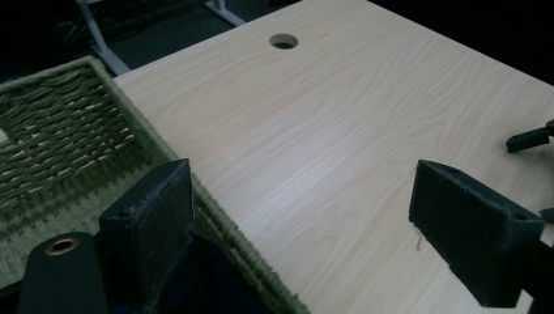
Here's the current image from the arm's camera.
Guess how far the dark cloth at <203, 280> is from the lens.
=> approx. 22.4 cm
distance camera pixel <407, 266>
=> approx. 26.5 cm
Tell me how far into the scene pixel <299, 18> sits, measured from the camera.
=> approx. 53.1 cm
What is the depth value of pixel <339, 41>?
=> approx. 49.2 cm
What is the distance between the camera and pixel <273, 69>?
=> approx. 43.1 cm
How far does pixel <149, 113> lie from the point of view of this shot?
=> approx. 36.5 cm
I want to know how far pixel <107, 45> is from the camera.
=> approx. 155.2 cm
